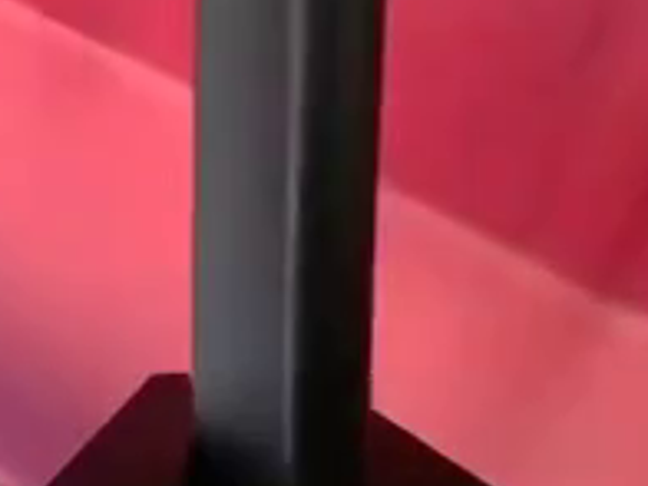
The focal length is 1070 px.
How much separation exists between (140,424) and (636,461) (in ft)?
0.220

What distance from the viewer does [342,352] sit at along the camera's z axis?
77mm

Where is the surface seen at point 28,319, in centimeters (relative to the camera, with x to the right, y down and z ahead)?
(-3.9, 1.0, 13.6)

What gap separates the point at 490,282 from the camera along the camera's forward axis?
5.73 inches

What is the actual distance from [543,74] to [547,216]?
0.019 meters

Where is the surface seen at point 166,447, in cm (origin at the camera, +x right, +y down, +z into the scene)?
(-1.3, 1.7, 8.6)

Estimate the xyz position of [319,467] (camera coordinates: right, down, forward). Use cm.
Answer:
(-0.1, 1.6, 7.9)

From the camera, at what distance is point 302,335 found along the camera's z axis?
0.075 metres

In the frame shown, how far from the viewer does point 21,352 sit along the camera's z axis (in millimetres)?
131

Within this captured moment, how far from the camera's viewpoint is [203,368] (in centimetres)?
8.1

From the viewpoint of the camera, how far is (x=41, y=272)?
141 mm

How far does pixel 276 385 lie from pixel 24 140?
9.3 cm

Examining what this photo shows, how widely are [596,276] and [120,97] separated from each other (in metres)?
0.071

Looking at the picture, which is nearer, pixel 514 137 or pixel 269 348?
pixel 269 348

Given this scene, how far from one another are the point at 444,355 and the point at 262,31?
0.081 metres

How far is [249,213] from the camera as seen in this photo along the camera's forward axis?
74mm

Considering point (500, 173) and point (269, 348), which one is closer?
point (269, 348)

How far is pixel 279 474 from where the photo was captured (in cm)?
7.9

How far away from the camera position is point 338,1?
0.227 ft

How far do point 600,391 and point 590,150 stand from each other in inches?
1.18
